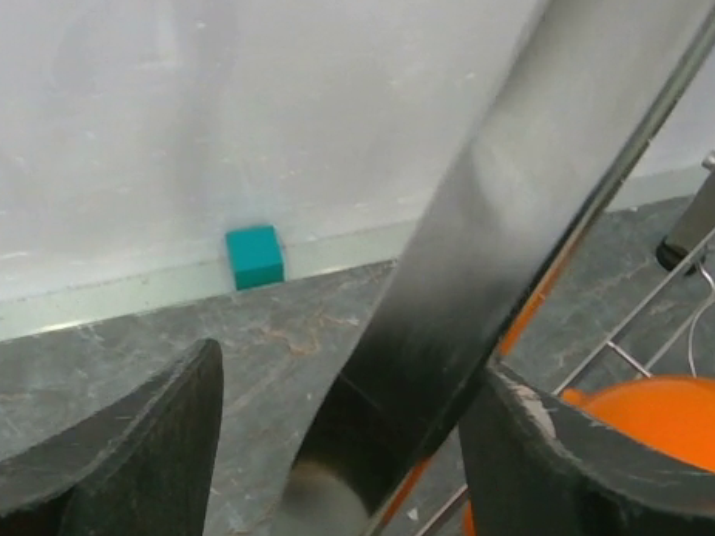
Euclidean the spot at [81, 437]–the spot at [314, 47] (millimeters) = 212
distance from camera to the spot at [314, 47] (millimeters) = 269
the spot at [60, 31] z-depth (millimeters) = 232
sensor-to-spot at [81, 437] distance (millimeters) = 90
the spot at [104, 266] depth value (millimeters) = 329
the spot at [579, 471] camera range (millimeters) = 76
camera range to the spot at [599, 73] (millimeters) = 77
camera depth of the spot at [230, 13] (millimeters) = 247
